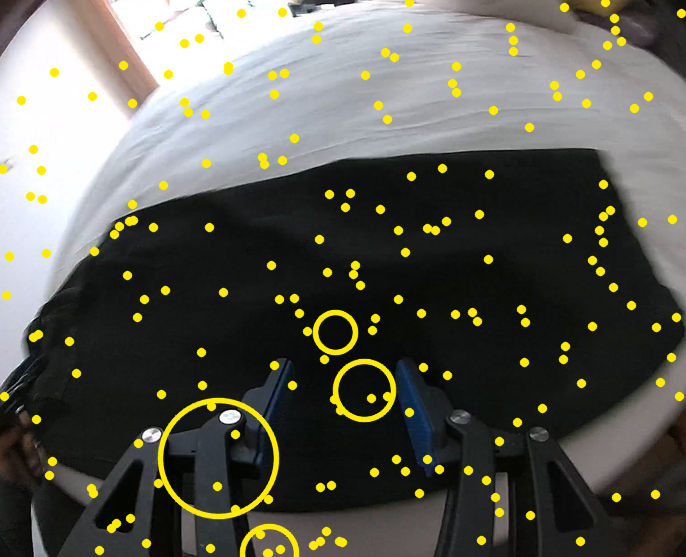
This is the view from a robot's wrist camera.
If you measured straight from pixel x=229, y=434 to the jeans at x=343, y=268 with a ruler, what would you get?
Straight line: 3.8 inches.
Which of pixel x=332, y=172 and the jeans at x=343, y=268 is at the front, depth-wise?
The jeans at x=343, y=268 is nearer the lens.
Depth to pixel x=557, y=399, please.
Around 3.6 inches.
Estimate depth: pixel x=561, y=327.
The depth is 4.1 inches.
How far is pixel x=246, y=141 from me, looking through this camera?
About 9.1 inches.
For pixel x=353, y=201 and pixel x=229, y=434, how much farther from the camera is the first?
It's 3.8 inches deeper.
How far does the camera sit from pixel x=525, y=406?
Estimated at 3.8 inches.
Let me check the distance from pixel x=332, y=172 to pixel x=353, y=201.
Straight line: 1.2 inches.
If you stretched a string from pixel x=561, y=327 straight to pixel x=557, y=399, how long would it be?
Just about 1.4 inches.
